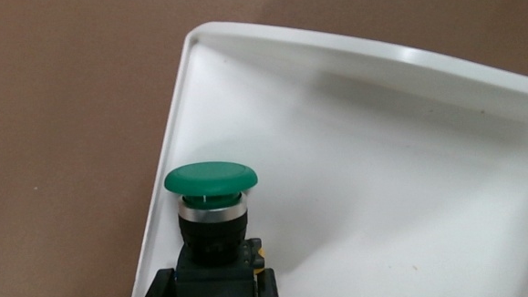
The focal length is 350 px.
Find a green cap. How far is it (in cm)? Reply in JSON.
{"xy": [209, 185], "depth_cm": 14.0}
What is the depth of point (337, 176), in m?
0.168
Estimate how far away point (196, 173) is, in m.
0.149
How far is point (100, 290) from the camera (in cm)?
26.8
